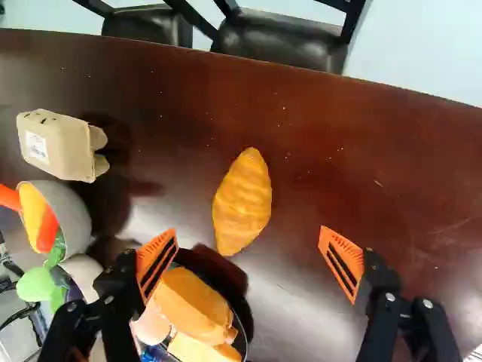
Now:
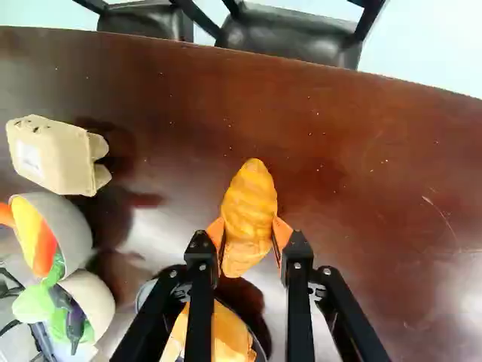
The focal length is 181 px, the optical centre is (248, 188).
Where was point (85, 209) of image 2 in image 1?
[86, 197]
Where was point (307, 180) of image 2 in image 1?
[280, 168]
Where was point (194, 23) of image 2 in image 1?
[193, 26]
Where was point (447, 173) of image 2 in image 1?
[398, 160]
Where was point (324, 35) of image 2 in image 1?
[313, 38]
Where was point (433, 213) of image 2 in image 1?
[387, 197]
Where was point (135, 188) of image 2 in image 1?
[131, 177]
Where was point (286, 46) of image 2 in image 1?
[278, 49]
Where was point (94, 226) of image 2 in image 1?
[93, 213]
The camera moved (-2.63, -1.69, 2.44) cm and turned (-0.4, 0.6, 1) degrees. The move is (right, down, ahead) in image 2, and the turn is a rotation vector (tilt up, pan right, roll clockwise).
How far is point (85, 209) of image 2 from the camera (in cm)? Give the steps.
In image 1: (86, 197)
Lens distortion: small
Without the rotation = (86, 197) rotated by (0.4, -0.6, -1) degrees = (83, 199)
Disparity in y = 199 - 209 = -10 px
Pixels from centre = 199 - 188 = 11 px
Depth = (focal length * move down - pixels from centre * move ahead) / disparity = (181 * (-1.69) - 11 * 2.44) / (-10) = (-305.89 - 26.84) / (-10) = -332.73 / (-10) = 33.3 cm
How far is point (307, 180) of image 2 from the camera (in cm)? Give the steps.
In image 1: (280, 168)
Lens distortion: small
Without the rotation = (280, 168) rotated by (0.4, -0.6, -1) degrees = (278, 166)
Disparity in x = 278 - 307 = -29 px
Pixels from centre = 278 - 248 = 30 px
Depth = (focal length * move right - pixels from centre * move ahead) / disparity = (181 * (-2.63) - 30 * 2.44) / (-29) = (-476.03 - 73.2) / (-29) = -549.23 / (-29) = 18.9 cm
